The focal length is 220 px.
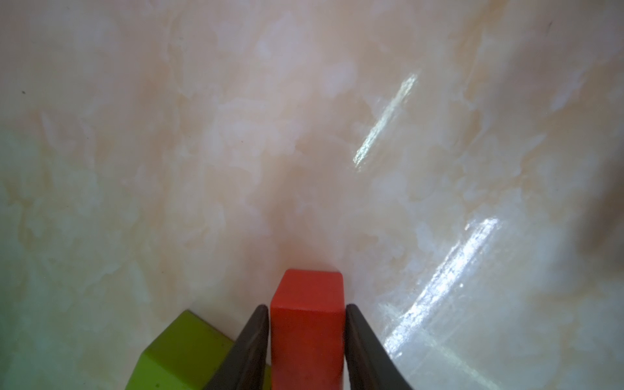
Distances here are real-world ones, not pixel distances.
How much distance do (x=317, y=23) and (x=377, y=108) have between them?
44 mm

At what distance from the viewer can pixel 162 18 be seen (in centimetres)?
10.6

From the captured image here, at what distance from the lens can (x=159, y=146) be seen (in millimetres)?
114

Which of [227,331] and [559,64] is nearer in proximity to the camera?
[559,64]

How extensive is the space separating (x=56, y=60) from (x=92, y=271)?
0.363 ft

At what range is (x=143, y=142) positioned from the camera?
11.5 cm

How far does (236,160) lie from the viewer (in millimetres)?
109

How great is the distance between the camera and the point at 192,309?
0.123 m

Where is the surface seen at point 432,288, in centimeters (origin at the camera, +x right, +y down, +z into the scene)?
(5.9, 4.3, 10.4)

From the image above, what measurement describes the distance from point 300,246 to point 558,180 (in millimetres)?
115

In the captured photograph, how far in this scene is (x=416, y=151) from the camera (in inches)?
3.85

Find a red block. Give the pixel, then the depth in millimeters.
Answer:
[308,323], 83 millimeters

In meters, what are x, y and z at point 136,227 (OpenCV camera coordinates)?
(-0.095, 0.019, 0.121)

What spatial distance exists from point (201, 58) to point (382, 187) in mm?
104

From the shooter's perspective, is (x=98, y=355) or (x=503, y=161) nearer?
(x=503, y=161)

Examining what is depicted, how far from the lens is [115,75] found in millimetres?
113

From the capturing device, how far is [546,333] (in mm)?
99

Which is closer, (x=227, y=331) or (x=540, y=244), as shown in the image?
(x=540, y=244)
